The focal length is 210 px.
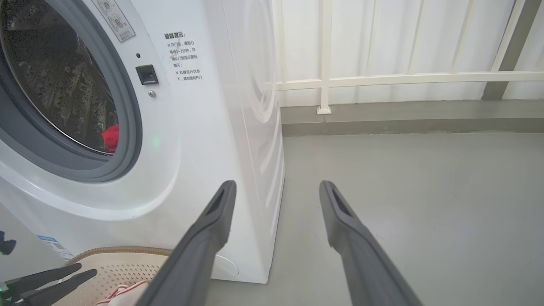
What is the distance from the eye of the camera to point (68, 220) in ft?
1.360

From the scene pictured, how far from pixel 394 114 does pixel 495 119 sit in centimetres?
42.1

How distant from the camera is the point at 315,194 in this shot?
2.362 feet

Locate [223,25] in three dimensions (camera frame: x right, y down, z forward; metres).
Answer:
(-0.053, -0.138, 0.238)

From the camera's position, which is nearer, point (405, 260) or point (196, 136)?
point (196, 136)

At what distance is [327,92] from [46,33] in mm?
1018

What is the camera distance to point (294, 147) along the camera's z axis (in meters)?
1.012

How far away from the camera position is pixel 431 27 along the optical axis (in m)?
0.964

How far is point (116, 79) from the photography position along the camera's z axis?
26.0cm

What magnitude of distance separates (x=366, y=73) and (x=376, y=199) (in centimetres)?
69.0

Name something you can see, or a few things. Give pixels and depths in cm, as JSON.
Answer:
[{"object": "white railing", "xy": [383, 78], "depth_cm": 103.6}, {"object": "washing machine", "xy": [202, 140], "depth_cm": 26.8}]

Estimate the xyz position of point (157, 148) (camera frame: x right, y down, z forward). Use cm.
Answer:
(-16.9, -0.7, 30.9)

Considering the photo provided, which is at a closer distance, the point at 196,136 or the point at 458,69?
the point at 196,136

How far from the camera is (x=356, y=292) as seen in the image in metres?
0.064

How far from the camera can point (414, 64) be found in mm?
1013

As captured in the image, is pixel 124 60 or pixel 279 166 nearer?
pixel 124 60

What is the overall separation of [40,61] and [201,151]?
0.527 meters

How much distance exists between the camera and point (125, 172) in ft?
1.148
